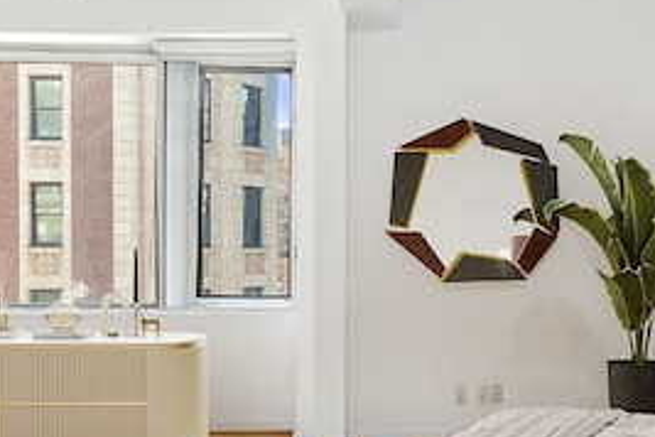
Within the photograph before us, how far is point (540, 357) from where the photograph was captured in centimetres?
627

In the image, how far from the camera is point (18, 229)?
23.2ft

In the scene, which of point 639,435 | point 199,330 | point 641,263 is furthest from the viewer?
point 199,330

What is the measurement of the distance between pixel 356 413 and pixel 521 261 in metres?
1.24

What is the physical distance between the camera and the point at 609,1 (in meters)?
6.26

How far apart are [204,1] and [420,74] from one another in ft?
4.27

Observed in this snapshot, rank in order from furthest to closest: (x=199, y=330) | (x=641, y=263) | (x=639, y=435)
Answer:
(x=199, y=330)
(x=641, y=263)
(x=639, y=435)

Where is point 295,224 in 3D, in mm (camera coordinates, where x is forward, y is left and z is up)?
(6927, 187, -37)

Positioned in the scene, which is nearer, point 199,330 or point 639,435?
point 639,435

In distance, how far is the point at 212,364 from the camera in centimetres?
684

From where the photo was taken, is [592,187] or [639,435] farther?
[592,187]

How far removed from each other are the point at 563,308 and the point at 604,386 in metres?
0.49

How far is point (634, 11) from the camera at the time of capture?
6202 millimetres

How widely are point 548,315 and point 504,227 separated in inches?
21.7

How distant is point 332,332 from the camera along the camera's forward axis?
5935 millimetres

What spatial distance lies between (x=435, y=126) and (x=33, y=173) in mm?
2498

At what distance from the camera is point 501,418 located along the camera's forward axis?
10.4 ft

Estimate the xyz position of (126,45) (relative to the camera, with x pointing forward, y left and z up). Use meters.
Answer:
(6.93, 1.19, 1.03)

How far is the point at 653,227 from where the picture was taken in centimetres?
572

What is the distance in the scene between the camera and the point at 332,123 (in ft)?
19.5

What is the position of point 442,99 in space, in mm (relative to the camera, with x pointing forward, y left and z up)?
(6367, -649, 667)

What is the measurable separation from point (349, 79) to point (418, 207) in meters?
0.82

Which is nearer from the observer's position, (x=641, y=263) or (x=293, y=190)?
(x=641, y=263)
